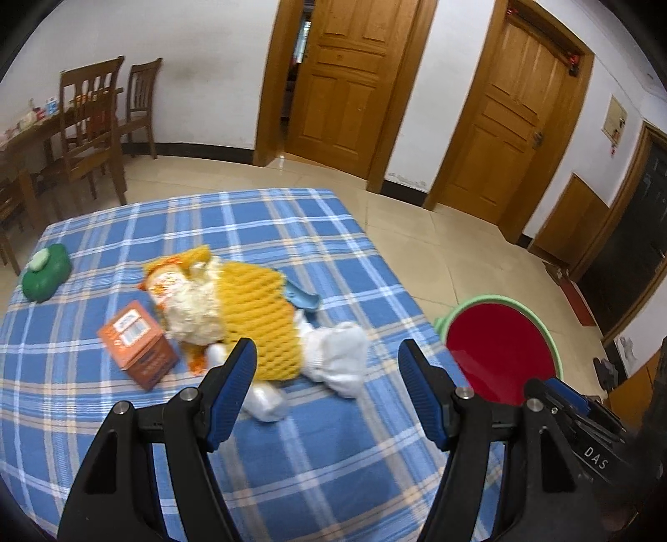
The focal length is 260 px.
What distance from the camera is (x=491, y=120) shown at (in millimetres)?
1406

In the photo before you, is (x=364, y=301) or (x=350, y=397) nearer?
(x=350, y=397)

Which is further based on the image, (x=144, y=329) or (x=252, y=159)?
(x=252, y=159)

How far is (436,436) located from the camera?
63 mm

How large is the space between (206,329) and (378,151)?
1788mm

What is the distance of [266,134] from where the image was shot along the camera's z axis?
1.615 metres

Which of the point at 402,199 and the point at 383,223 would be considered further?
the point at 402,199

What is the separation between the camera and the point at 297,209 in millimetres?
379

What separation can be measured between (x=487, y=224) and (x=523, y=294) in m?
0.864

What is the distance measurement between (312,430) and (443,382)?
0.130m

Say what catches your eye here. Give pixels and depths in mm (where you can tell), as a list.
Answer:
- blue plaid bench (292, 467): 144 mm
- yellow foam net (263, 325)
- white crumpled tissue (338, 359): 174 mm
- orange wrapper (167, 284): 189 mm

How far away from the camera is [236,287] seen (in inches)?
6.19

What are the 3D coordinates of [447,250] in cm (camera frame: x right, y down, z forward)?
(72.7, -15.9, 147.1)

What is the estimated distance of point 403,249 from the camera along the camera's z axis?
1356 millimetres

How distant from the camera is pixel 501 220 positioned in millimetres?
1957

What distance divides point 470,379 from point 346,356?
456mm

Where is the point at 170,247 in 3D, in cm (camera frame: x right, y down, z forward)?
(-19.7, -3.5, 27.0)

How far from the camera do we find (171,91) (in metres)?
1.326
